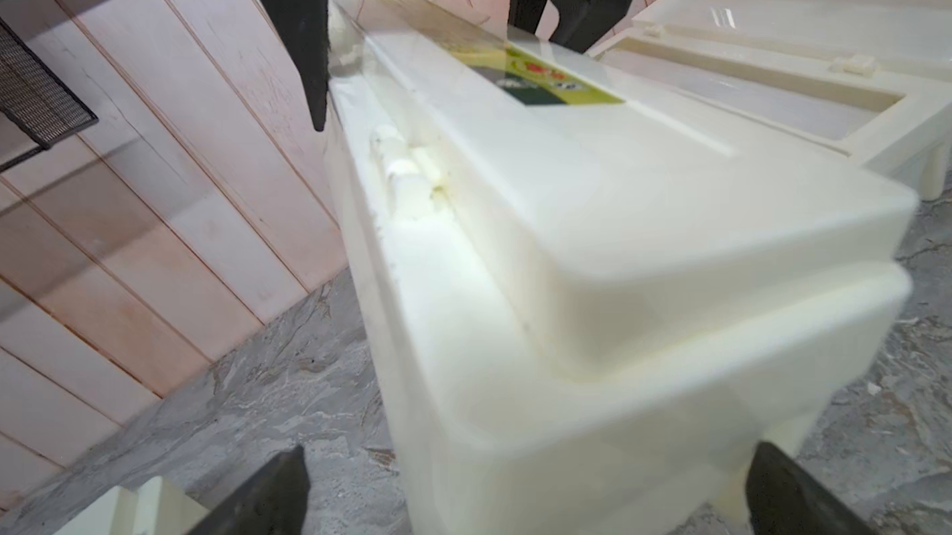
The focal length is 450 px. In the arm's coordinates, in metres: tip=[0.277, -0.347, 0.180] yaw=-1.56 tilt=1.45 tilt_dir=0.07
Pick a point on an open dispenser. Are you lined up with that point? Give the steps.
Open dispenser: pixel (867, 79)
Spot straight below the gripper: (524, 465)
Offset right in the image ≈ 0.197 m
Offset up in the image ≈ 0.229 m
Image right, in the arm's axes = (cos(yaw), sin(yaw)) = (cos(-1.56), sin(-1.56)) = (0.011, -1.000)
Image up, in the arm's axes = (-sin(yaw), cos(yaw)) = (1.000, 0.011)
Move = offset right · image right + offset up · image up = 0.197 · (0.011, -1.000) + 0.229 · (1.000, 0.011) = (0.231, -0.194) m
New position = tip + move = (0.277, -0.347) + (0.231, -0.194) = (0.508, -0.541) m
Distance to move = √(0.231² + (-0.194)²) = 0.302 m
Lined up (within 0.02 m)? 0.302 ≥ 0.02, so no
